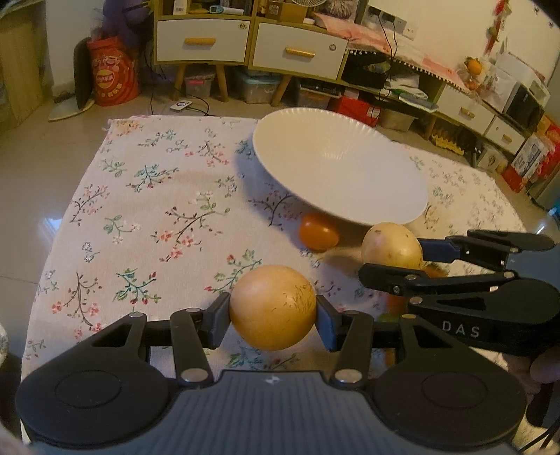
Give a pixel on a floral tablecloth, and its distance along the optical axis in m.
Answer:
[147, 196], 0.233 m

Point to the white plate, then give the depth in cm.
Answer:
(350,175), 30.7 cm

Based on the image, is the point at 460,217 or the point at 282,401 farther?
the point at 460,217

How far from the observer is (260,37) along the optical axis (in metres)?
0.766

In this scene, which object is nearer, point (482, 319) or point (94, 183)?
point (482, 319)

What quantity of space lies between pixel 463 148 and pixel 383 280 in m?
1.687

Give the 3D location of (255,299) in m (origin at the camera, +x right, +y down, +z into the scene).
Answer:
(-0.008, 0.030, 0.127)

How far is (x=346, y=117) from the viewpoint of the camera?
0.331 m

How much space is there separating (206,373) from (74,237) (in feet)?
0.696

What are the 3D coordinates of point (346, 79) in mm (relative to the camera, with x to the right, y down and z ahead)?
(317, -681, 924)

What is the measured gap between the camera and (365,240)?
0.190m

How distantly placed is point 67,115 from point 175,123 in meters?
1.062

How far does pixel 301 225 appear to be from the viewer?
0.748 ft

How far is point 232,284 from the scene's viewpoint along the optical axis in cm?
20.1

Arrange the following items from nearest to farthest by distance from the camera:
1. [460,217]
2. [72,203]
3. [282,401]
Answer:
[282,401], [72,203], [460,217]

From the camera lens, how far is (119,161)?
0.256 metres

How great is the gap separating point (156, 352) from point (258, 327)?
0.087 m

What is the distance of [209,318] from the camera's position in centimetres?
10.8

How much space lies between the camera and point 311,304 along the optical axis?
13.1cm
